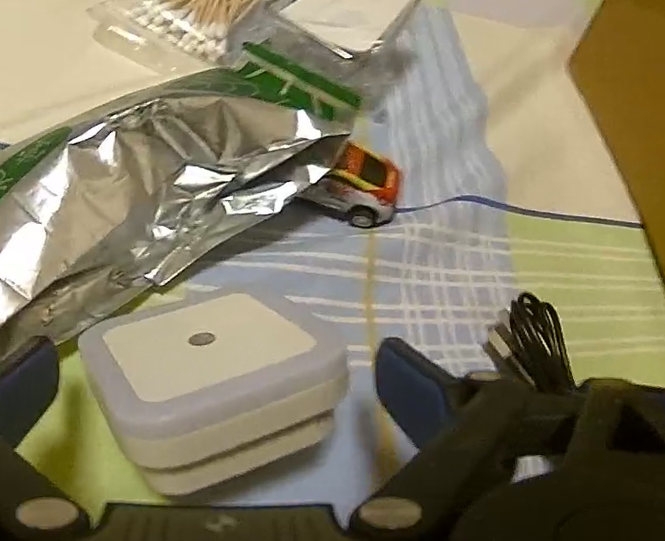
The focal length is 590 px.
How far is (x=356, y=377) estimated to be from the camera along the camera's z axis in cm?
21.2

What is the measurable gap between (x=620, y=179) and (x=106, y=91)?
11.55 inches

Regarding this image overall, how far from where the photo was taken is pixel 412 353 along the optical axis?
5.37 inches

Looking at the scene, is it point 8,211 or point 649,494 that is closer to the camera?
point 649,494

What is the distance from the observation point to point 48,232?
166mm

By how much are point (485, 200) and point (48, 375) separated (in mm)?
216

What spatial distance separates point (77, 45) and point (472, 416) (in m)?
0.256

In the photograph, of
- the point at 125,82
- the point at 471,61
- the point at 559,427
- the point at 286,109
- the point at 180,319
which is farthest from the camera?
the point at 471,61

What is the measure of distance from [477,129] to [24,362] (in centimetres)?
25.8

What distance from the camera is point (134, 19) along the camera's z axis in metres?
0.256

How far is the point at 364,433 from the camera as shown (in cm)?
20.1

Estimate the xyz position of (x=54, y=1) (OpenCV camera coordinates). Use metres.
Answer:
(-0.146, -0.143, 0.265)

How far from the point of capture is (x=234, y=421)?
12.9 cm

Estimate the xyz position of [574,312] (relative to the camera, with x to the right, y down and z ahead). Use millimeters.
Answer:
(114, 22, 260)

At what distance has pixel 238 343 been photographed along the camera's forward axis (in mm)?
143

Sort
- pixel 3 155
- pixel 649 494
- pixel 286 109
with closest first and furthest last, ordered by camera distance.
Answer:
pixel 649 494
pixel 3 155
pixel 286 109

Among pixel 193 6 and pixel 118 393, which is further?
pixel 193 6

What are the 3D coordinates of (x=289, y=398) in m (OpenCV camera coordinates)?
(-0.009, 0.030, 0.135)

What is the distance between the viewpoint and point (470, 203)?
0.896ft

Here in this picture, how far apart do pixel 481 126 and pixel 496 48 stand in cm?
9.0

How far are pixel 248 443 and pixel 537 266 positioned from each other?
18.0 cm

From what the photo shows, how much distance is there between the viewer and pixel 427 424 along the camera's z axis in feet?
0.403

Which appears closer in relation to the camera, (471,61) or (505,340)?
(505,340)
